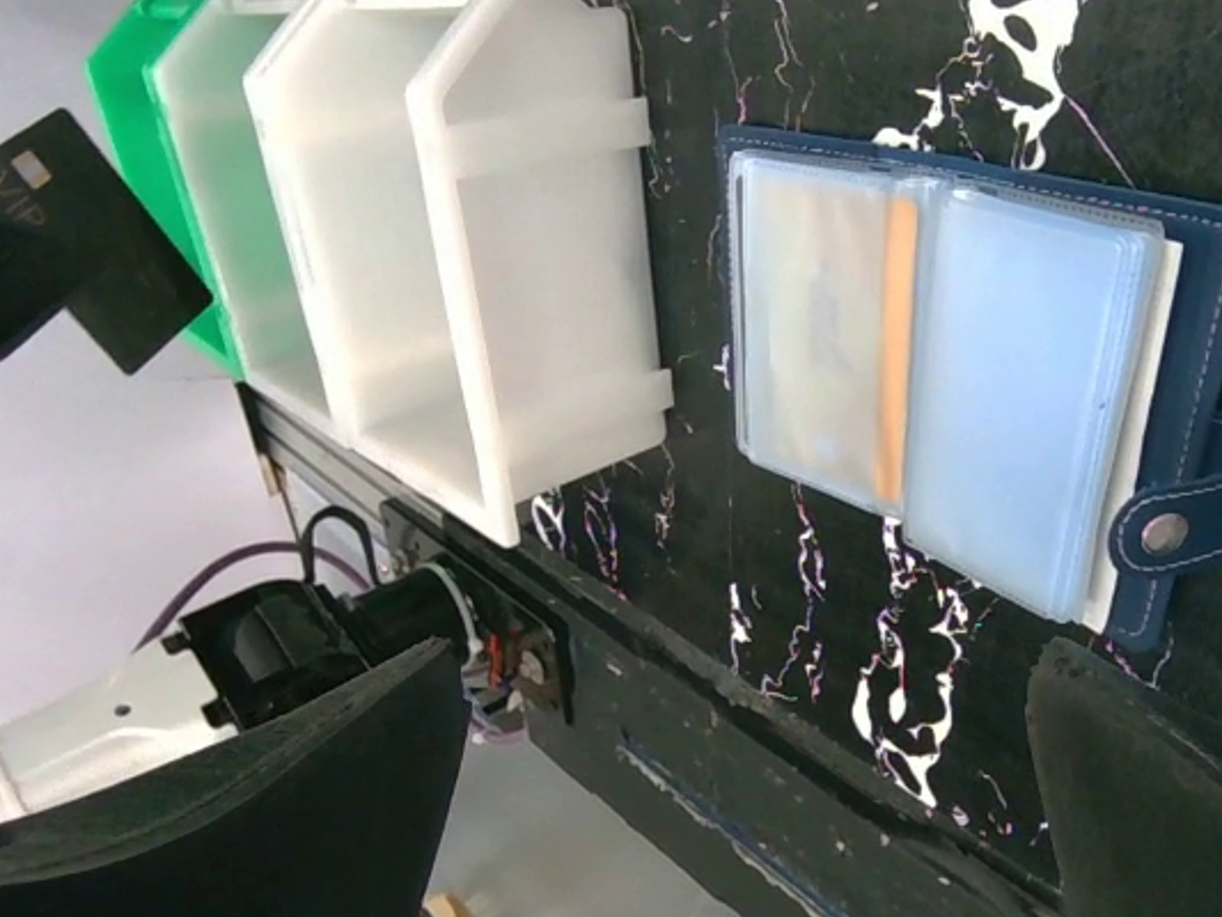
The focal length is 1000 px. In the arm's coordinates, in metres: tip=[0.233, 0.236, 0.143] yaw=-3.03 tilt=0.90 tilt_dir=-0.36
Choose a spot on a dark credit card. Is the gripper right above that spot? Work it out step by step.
Dark credit card: at (42, 179)
Going straight down, the gripper lands at: (1133, 443)
Error right in the picture: about -0.367 m
Error up in the picture: about 0.023 m
Picture right, in the arm's axes = (cos(yaw), sin(yaw)) = (cos(-3.03), sin(-3.03)) = (-0.994, -0.111)
Picture up, in the arm's axes = (-sin(yaw), cos(yaw)) = (0.111, -0.994)
Move = error right * picture right + error up * picture up = -0.367 * (-0.994, -0.111) + 0.023 * (0.111, -0.994) = (0.367, 0.018) m
Target = tip + move = (0.233, 0.236) + (0.367, 0.018) = (0.600, 0.254) m
Length of the move = sqrt(0.367^2 + 0.018^2) = 0.367 m
Lined up (within 0.02 m)? 0.367 >= 0.02, so no
